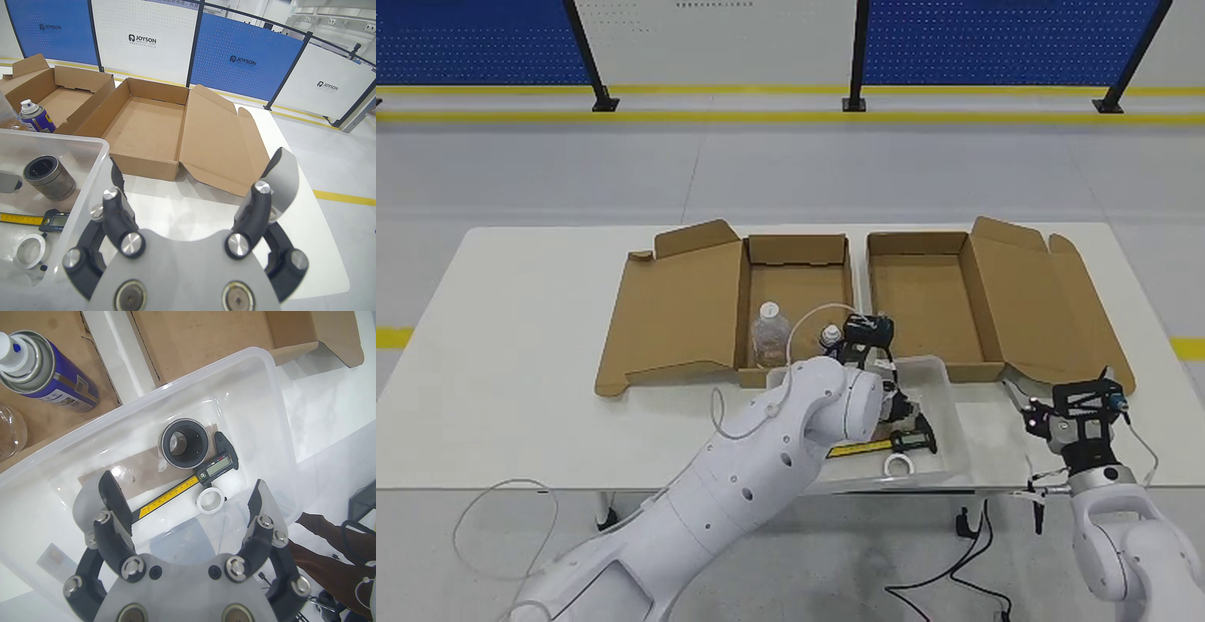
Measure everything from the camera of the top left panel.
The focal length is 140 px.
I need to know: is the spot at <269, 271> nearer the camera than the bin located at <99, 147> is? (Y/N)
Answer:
Y
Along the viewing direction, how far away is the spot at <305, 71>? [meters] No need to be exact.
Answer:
1.96 m
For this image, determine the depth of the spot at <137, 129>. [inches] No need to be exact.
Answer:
16 in
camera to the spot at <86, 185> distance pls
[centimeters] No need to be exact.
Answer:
18 cm
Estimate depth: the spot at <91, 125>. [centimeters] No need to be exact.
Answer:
31 cm
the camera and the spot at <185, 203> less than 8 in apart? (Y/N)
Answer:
N
